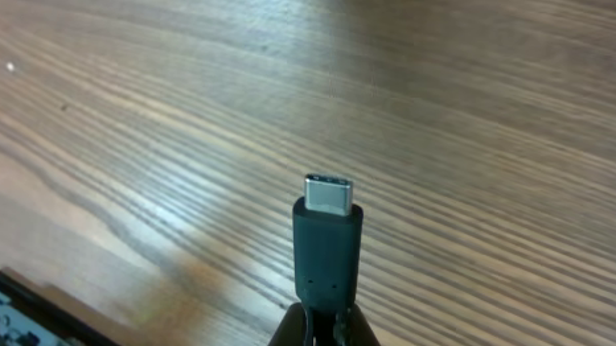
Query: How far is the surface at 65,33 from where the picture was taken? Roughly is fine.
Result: 331 mm
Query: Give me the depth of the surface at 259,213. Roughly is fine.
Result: 290 mm
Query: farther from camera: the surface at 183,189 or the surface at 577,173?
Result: the surface at 183,189
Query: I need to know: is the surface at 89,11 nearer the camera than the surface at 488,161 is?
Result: no
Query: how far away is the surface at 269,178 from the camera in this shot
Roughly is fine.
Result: 282 mm
